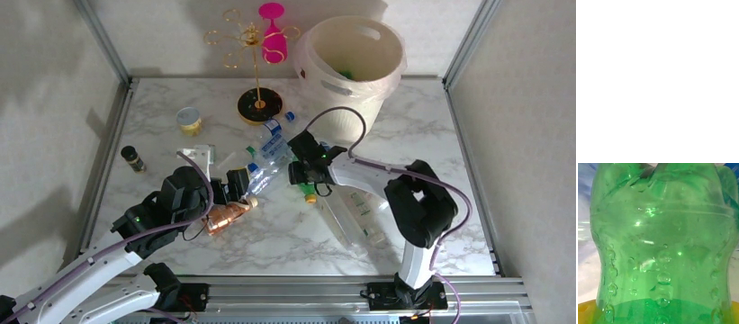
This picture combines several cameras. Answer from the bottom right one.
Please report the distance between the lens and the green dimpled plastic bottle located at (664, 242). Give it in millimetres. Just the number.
65

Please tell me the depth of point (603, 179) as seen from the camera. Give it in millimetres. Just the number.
75

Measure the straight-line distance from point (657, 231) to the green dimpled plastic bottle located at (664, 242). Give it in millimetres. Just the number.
4

